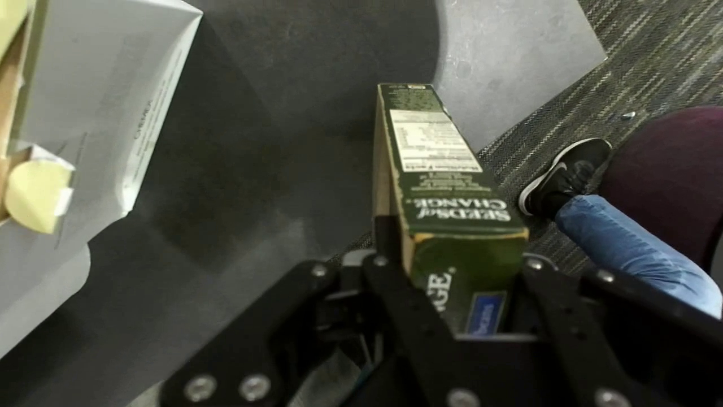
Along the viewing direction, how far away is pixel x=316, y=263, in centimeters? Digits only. 12.2
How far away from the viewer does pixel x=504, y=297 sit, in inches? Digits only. 4.7
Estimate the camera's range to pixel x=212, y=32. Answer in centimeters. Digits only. 27.5
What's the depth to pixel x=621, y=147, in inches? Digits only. 49.4
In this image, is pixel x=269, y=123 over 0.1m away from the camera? Yes.
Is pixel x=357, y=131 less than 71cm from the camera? Yes.
